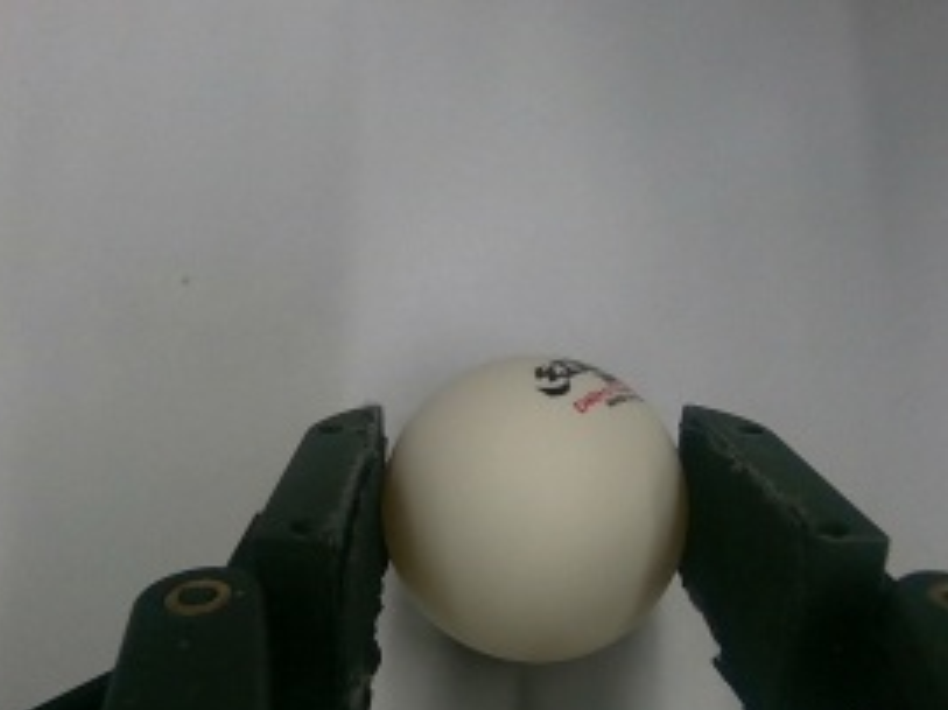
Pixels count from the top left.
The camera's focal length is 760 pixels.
**Question:** Could you tell me the width of the ball?
**Answer:** roughly 1.3 inches

